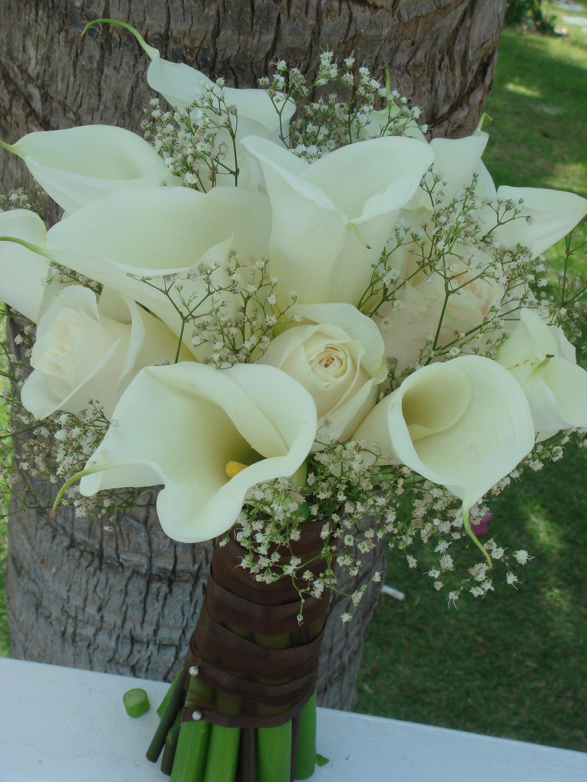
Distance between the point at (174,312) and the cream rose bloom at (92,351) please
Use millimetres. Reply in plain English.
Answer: The 3D distance between the point at (174,312) and the cream rose bloom at (92,351) comes to 44 millimeters.
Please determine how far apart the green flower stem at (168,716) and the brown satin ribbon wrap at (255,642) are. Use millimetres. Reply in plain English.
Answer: Taking depth into account, the green flower stem at (168,716) and the brown satin ribbon wrap at (255,642) are 101 millimeters apart.
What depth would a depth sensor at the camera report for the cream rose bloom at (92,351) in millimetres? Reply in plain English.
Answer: Along the camera's viewing axis, the cream rose bloom at (92,351) is 564 millimeters out.
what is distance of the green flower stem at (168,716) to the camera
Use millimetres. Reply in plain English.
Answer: The camera sees the green flower stem at (168,716) at a depth of 715 millimeters.
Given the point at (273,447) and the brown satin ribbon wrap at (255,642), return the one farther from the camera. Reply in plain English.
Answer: Of the two, the point at (273,447) and the brown satin ribbon wrap at (255,642), the farther is the brown satin ribbon wrap at (255,642).
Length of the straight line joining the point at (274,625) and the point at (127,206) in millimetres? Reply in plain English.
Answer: The Euclidean distance from the point at (274,625) to the point at (127,206) measures 247 millimeters.
